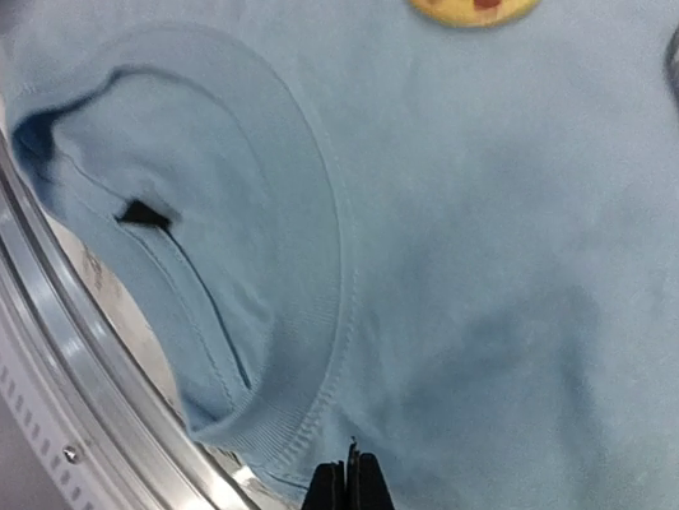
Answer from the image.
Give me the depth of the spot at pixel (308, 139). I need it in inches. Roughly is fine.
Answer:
5 inches or so.
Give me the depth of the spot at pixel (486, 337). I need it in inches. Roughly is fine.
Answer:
4 inches or so.
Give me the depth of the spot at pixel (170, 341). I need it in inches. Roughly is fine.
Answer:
6 inches or so.
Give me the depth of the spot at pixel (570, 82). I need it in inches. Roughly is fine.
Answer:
4 inches or so.
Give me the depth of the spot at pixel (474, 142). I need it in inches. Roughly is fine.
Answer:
4 inches or so.
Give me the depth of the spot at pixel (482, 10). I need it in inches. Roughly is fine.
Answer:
4 inches or so.
